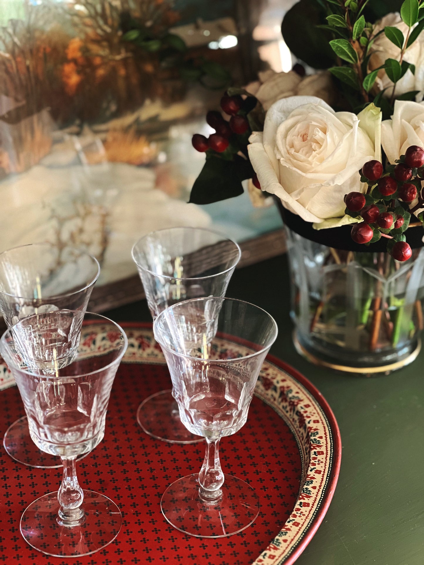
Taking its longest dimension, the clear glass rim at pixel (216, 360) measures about 0.082 m.
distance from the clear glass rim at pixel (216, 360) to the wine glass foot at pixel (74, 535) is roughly 0.157 m
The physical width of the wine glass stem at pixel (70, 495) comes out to 0.017 m.
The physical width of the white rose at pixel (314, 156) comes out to 0.093 m.
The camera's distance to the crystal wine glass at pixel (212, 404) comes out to 0.679 m.
